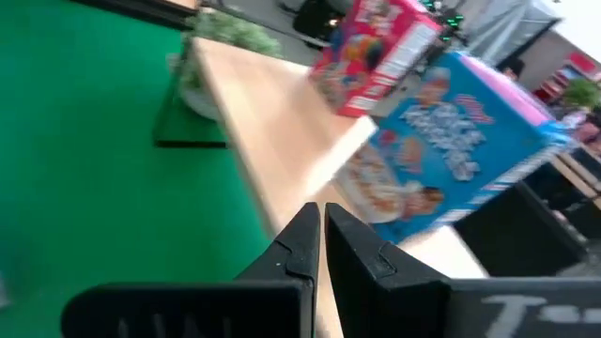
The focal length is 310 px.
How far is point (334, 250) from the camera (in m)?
0.09
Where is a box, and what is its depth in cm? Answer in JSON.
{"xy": [385, 34], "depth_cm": 28.2}
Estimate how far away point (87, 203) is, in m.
0.28
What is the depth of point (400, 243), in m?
0.21
